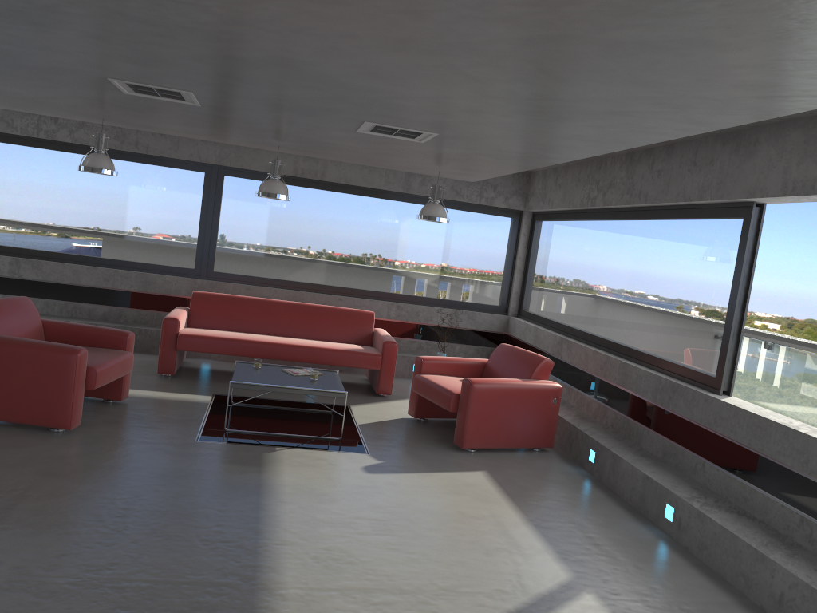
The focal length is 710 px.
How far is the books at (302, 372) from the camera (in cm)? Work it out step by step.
Edges: (284, 372), (319, 371)
True span ≈ 34.6 cm
Span in the image = √((319 - 284)² + (372 - 371)²) = 35 px
Depth = focal length · true span / span in the image = 710 · 34.6 / 35 = 701.9 cm
